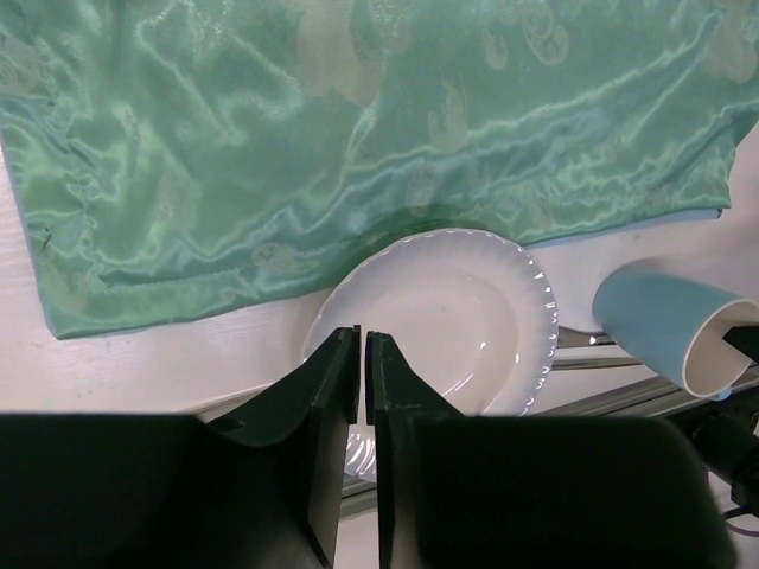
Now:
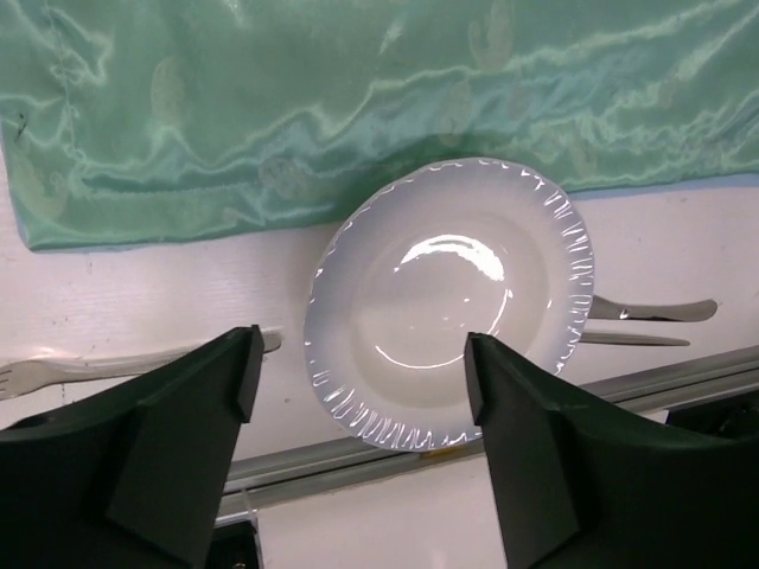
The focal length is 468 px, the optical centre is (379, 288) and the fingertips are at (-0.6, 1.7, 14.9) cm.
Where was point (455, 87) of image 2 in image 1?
[420, 166]
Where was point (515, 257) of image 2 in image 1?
[486, 305]
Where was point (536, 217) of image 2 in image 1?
[500, 270]
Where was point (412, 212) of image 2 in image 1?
[390, 278]
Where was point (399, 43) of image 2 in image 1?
[367, 138]
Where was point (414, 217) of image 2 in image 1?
[393, 281]
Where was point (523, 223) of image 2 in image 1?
[490, 276]
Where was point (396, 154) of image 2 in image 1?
[372, 228]
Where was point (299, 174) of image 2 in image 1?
[287, 255]
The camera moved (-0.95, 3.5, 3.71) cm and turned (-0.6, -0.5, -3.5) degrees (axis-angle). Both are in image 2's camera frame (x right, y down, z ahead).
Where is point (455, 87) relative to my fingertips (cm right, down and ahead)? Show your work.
Same point in image 1: (420, 166)
Lens distortion: small
With the camera's turn undone = (420, 166) rotated by (0.6, 0.5, 3.5) degrees = (432, 164)
Disparity in y = 164 - 87 = 77 px
Pixels from centre = 164 - 288 = -124 px
Depth = (focal length * move down - pixels from centre * move ahead) / disparity = (468 * 3.5 - (-124) * 3.71) / 77 = (1638 - (-460.04)) / 77 = 2098.04 / 77 = 27.2 cm
Right of the camera ~ 4.5 cm
Down from the camera ~ -11.9 cm
From the fingertips = (right, down, depth) - fingertips = (4.5, -11.9, 27.2) - (-0.6, 1.7, 14.9) = (5.1, -13.6, 12.3) cm
Is that point where the fingertips would close? no
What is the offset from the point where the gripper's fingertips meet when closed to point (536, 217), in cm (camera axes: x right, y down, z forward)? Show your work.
Same point in image 1: (500, 270)
Lens distortion: small
With the camera's turn undone = (500, 270) rotated by (0.6, 0.5, 3.5) degrees = (505, 273)
Disparity in y = 273 - 217 = 56 px
Pixels from centre = 273 - 288 = -15 px
Depth = (focal length * move down - pixels from centre * move ahead) / disparity = (468 * 3.5 - (-15) * 3.71) / 56 = (1638 - (-55.65)) / 56 = 1693.65 / 56 = 30.2 cm
Right of the camera = (x - centre x) * depth / focal length = (536 - 379) * 30.2 / 468 = 10.1 cm
Down from the camera = (y - centre y) * depth / focal length = (217 - 288) * 30.2 / 468 = -4.6 cm
From the fingertips = (right, down, depth) - fingertips = (10.1, -4.6, 30.2) - (-0.6, 1.7, 14.9) = (10.7, -6.3, 15.3) cm
Is that point where the fingertips would close? no
